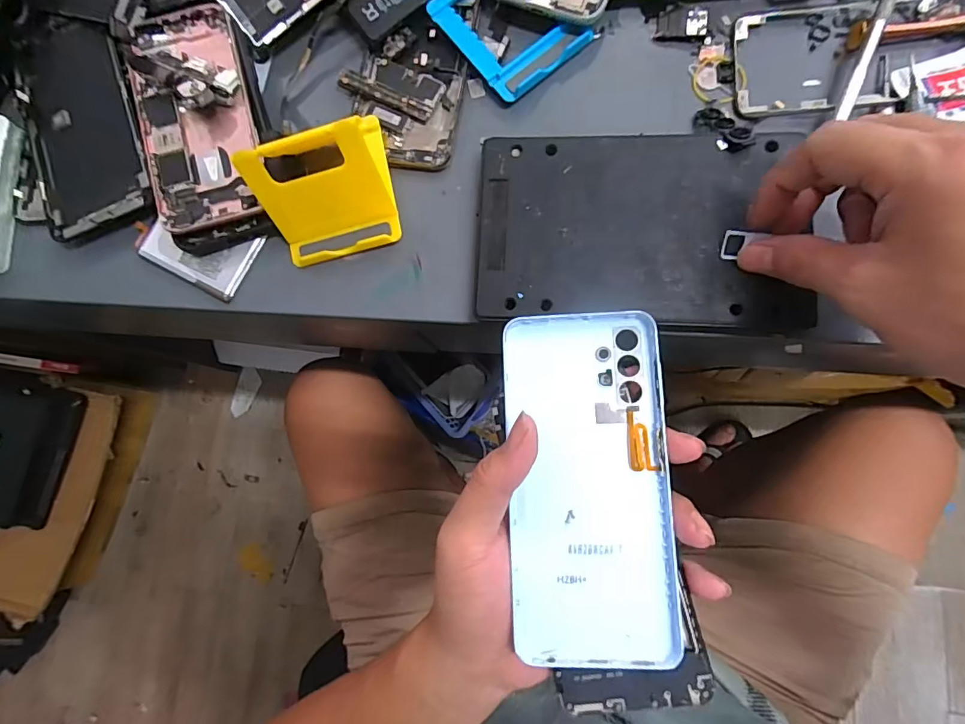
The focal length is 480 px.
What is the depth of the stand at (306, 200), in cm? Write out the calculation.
Endpoints: (234, 167), (379, 126)
Real size: about 8.6 cm
Apparent size = sqrt((379 - 234)^2 + (167 - 126)^2) = 151 px
Distance = focal length * real size / apparent size = 480 * 8.6 / 151 = 27.3 cm
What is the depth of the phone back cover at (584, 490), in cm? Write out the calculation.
Endpoints: (586, 313), (599, 668)
Real size: about 17.3 cm
Apparent size = sqrt((599 - 586)^2 + (668 - 313)^2) = 355 px
Distance = focal length * real size / apparent size = 480 * 17.3 / 355 = 23.4 cm
